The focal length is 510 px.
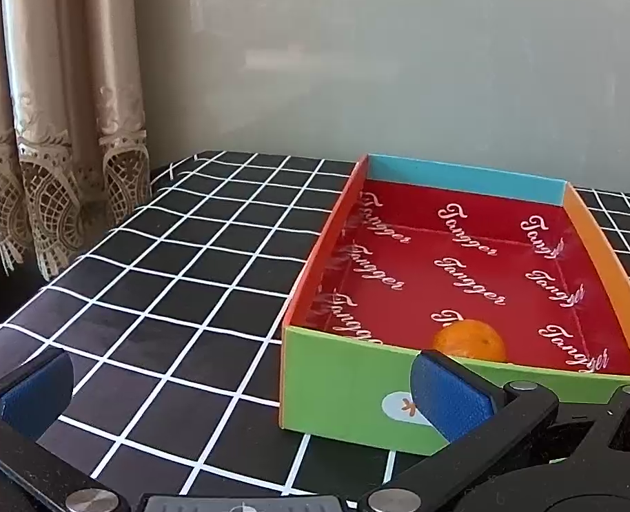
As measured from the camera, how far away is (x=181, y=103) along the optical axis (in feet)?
2.052

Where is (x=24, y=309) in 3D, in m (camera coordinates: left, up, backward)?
(0.181, -0.036, -0.285)

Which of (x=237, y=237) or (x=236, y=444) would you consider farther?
(x=237, y=237)

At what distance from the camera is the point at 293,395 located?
20.8 cm

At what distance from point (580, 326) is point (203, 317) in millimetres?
234

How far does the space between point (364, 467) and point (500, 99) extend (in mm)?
468

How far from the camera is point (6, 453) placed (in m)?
0.065

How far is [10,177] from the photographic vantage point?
0.519 meters

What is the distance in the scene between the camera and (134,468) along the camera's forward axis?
0.195 metres

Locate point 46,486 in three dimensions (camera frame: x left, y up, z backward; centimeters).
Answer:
(3.6, -3.3, -6.0)

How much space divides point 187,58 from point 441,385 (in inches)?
22.89

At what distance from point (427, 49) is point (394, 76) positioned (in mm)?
50

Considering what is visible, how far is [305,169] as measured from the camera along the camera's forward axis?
53.9cm

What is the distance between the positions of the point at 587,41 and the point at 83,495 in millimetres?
612

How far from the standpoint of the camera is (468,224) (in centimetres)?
39.7

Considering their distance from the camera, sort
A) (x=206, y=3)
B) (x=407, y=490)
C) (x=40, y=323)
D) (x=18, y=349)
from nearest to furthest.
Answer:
(x=407, y=490) < (x=18, y=349) < (x=40, y=323) < (x=206, y=3)

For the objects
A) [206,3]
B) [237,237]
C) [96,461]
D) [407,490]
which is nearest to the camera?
[407,490]

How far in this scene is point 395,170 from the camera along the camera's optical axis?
394 mm

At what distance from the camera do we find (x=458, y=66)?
0.536m

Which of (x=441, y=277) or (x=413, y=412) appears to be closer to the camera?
(x=413, y=412)

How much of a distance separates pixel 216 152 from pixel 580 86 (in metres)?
0.434

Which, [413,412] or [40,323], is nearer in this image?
[413,412]

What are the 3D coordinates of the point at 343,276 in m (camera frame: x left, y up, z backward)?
(-0.019, -0.014, -0.336)
